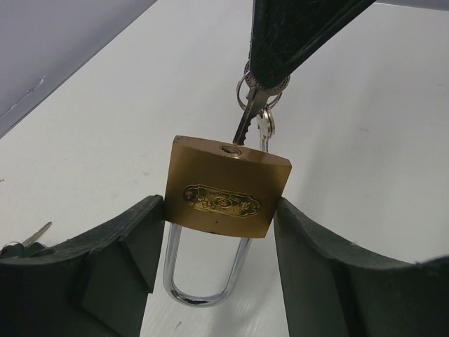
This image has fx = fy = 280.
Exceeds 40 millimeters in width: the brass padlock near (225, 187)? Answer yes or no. Yes
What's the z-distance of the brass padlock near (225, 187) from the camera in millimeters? About 128 millimeters
